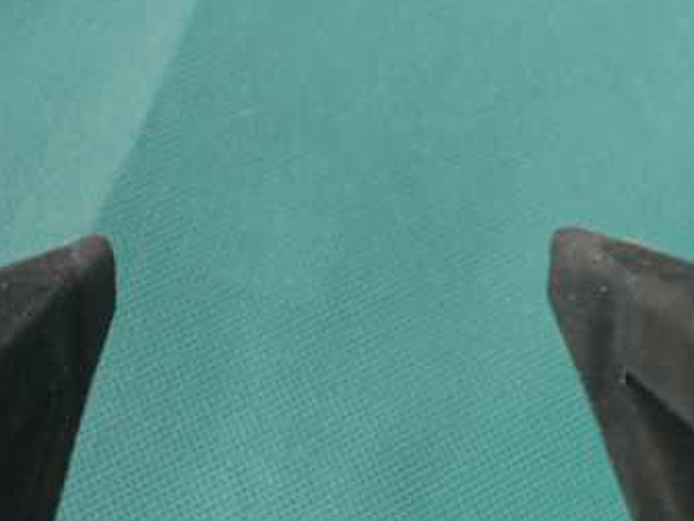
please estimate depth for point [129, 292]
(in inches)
9.7
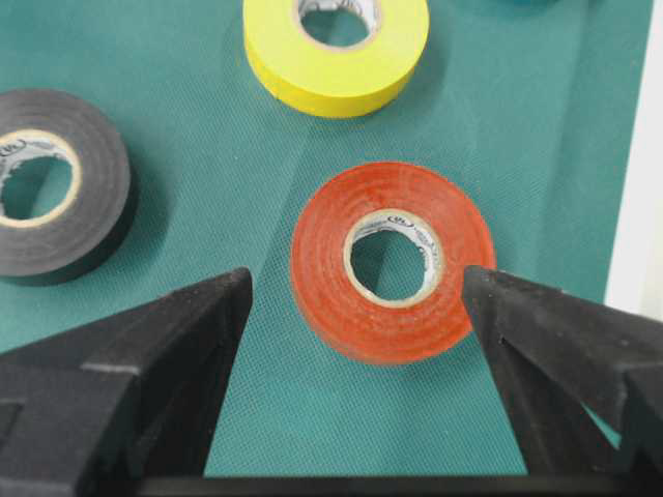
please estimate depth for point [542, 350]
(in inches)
4.4
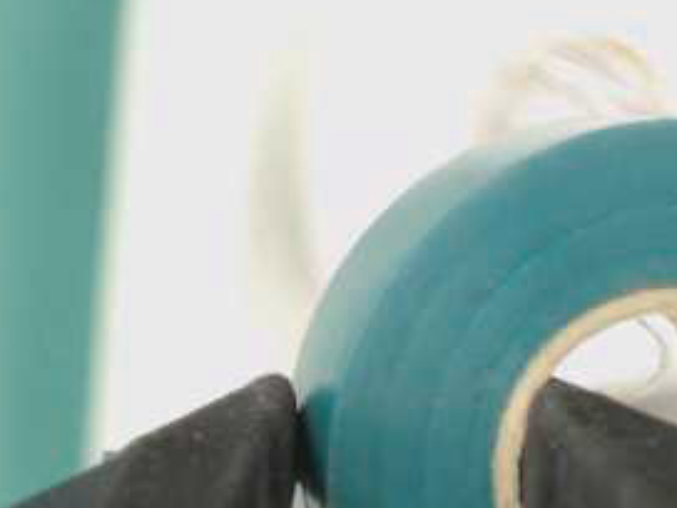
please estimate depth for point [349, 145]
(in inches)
9.7
